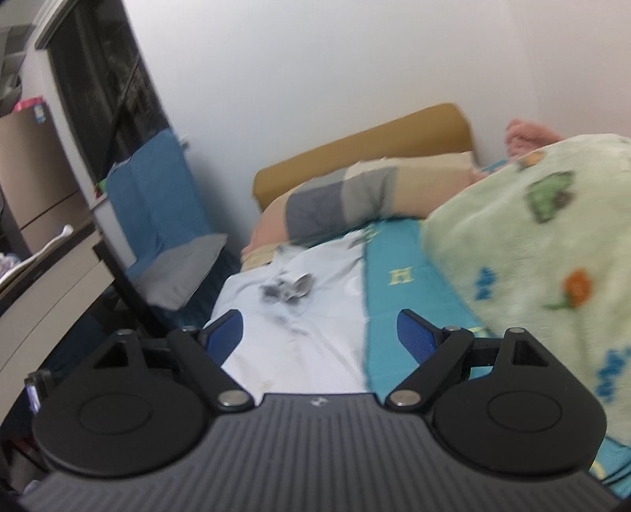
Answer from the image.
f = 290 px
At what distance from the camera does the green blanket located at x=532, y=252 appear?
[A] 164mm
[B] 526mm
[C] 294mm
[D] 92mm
[C]
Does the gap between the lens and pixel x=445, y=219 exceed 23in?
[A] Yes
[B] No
[B]
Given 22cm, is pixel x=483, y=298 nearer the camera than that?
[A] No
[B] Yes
[A]
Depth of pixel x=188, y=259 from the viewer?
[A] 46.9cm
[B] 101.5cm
[B]
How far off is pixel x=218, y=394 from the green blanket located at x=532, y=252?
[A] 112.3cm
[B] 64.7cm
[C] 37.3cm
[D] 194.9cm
[C]
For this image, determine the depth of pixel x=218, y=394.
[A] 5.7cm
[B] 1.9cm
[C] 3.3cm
[A]
